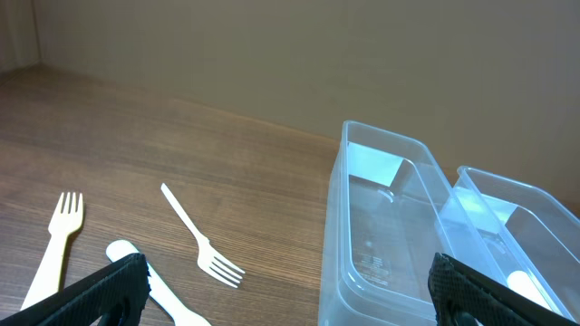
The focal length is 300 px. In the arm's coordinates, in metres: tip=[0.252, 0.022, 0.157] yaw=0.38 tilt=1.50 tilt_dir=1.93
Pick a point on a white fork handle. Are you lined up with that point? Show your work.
White fork handle: pixel (45, 284)
Spot straight below the gripper: below the image
Offset right in the image ≈ -0.158 m
Offset up in the image ≈ 0.085 m
Image right, in the arm's axes = (cos(yaw), sin(yaw)) = (cos(0.38), sin(0.38)) = (0.929, 0.371)
Image up, in the arm's axes = (-sin(yaw), cos(yaw)) = (-0.371, 0.929)
Move = offset right × image right + offset up × image up = -0.158 × (0.929, 0.371) + 0.085 × (-0.371, 0.929) = (-0.178, 0.020) m
Target = tip + move = (0.252, 0.022) + (-0.178, 0.020) = (0.074, 0.042) m
Length of the move = √((-0.178)² + 0.020²) = 0.179 m
Lined up (within 0.02 m)? 0.179 ≥ 0.02, so no
